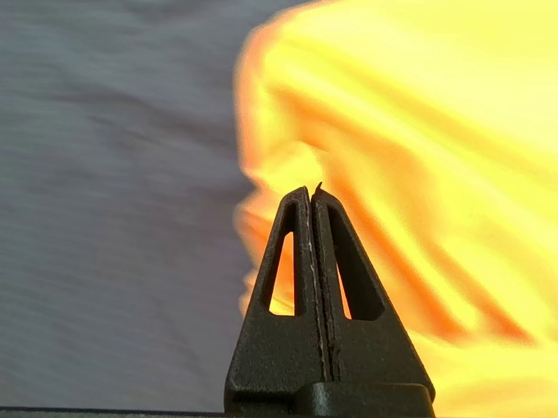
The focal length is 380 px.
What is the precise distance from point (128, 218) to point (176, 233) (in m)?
0.03

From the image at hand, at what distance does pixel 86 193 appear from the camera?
0.22 m

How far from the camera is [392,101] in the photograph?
17.4cm

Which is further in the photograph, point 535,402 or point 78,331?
point 78,331

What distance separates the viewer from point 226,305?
19.2 cm

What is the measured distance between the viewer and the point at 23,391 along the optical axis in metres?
0.22

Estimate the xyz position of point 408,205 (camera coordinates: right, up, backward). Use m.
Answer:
(0.057, 0.001, -0.166)

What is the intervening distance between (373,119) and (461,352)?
108 millimetres

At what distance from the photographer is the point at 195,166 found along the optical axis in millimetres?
207

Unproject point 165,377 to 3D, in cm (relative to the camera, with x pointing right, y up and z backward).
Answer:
(-5.9, -8.8, -19.6)

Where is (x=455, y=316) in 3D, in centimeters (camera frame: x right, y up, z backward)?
(7.5, -4.6, -16.0)

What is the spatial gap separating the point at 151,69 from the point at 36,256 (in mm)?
133

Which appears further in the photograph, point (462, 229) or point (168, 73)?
point (168, 73)

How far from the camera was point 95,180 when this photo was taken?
223 millimetres

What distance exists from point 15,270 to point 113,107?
11.8 centimetres

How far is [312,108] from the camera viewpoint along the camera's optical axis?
17.9cm

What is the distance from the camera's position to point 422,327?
6.42 inches

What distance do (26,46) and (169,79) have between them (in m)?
0.12

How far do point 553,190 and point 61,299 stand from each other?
0.26 metres

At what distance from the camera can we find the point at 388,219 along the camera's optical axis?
16.6 centimetres
